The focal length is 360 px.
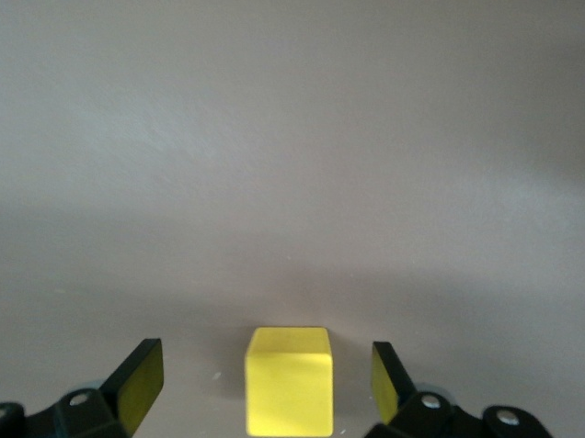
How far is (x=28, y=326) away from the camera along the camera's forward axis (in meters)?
0.263

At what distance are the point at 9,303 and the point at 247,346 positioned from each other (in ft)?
0.593

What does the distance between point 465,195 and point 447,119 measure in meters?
0.053

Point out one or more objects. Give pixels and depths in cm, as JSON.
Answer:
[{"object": "block", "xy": [288, 381], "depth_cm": 20.7}]

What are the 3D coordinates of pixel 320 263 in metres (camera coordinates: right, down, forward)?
(0.020, 0.031, 0.251)

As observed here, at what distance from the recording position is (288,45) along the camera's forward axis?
0.246 meters

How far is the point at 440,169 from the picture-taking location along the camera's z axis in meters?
0.244

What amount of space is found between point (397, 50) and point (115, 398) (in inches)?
9.92

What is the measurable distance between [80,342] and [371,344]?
0.213 meters

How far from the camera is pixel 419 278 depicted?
9.76 inches

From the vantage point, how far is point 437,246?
0.247 meters

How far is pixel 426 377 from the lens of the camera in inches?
9.86

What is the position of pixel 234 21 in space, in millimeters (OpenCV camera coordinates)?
(-41, -138, 247)

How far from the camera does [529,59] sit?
0.239 m

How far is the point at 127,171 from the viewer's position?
255 millimetres

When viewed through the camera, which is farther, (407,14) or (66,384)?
(66,384)
